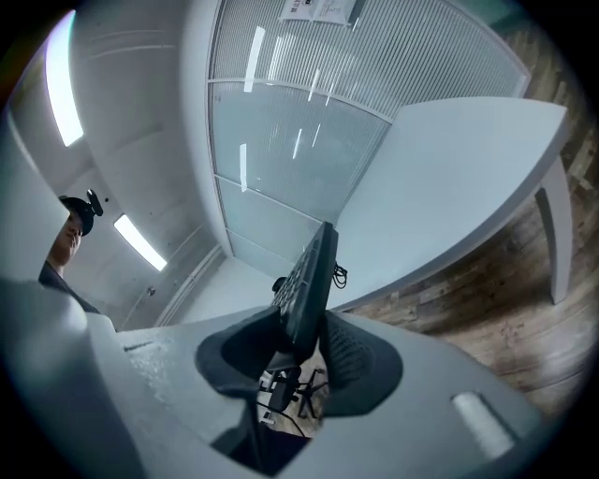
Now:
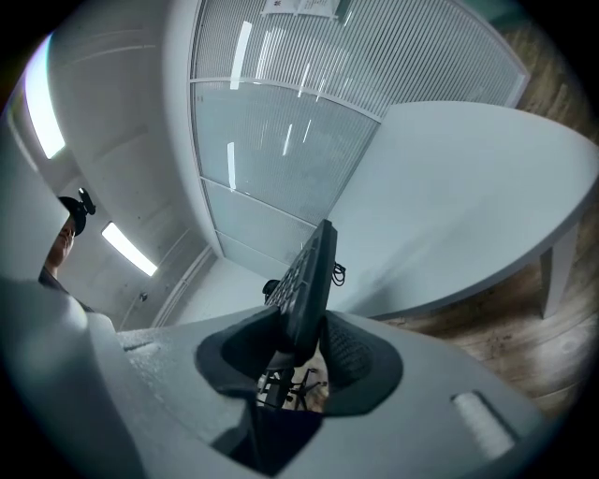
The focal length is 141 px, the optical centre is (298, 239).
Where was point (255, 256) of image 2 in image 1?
[265, 255]
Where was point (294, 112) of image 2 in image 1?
[306, 113]
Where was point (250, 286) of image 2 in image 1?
[258, 285]
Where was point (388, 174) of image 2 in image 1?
[400, 165]
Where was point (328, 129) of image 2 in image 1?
[340, 129]
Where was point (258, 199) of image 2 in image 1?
[271, 197]
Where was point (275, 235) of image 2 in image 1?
[286, 233]
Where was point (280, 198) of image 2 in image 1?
[292, 196]
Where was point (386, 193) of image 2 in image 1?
[399, 180]
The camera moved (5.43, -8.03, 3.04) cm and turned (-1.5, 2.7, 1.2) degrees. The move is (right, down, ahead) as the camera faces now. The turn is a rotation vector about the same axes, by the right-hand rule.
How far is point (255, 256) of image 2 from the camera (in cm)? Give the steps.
In image 1: (265, 255)
Lens distortion: small
With the camera's turn undone = (265, 255) rotated by (1.5, -2.7, -1.2) degrees = (258, 252)
Parallax in y = 252 - 256 = -4 px, too small to triangulate
Estimated depth ≈ 300.2 cm
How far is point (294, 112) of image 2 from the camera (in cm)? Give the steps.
In image 1: (306, 113)
Lens distortion: too large to triangulate
Estimated depth ≈ 90.4 cm
